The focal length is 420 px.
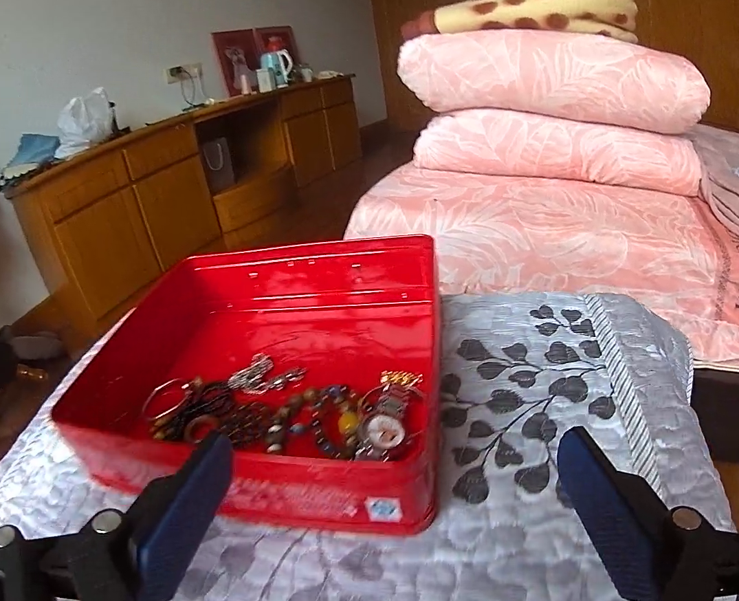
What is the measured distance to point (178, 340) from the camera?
0.371m

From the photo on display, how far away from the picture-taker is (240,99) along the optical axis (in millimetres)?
1843

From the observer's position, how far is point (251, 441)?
266mm

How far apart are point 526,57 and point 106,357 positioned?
2.684 feet

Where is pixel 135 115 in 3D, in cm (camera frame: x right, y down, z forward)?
(-123.0, -96.4, 181.4)

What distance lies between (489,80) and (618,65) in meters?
0.261

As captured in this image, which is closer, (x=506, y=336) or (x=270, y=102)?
(x=506, y=336)

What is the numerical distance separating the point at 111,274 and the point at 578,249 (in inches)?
62.38

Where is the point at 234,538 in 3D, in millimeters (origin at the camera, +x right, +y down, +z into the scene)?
(-80, 137, 209)

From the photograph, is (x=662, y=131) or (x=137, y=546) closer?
(x=137, y=546)

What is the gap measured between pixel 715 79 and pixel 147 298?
11.444 ft

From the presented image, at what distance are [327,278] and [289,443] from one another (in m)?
0.170

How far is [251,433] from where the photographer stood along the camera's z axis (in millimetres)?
272

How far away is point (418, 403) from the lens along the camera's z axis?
10.77 inches

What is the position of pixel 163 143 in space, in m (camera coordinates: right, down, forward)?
(-0.873, -0.663, 1.550)

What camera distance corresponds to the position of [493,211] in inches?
27.96

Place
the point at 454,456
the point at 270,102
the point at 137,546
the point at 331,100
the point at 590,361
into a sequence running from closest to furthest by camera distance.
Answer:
the point at 137,546
the point at 454,456
the point at 590,361
the point at 270,102
the point at 331,100

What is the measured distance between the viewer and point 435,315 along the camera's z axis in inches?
9.84

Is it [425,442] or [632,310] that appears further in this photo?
[632,310]

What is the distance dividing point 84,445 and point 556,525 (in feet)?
0.926

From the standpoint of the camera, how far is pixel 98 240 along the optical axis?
137.1 centimetres

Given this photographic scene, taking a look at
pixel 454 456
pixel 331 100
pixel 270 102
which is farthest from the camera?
pixel 331 100

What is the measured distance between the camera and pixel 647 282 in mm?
568
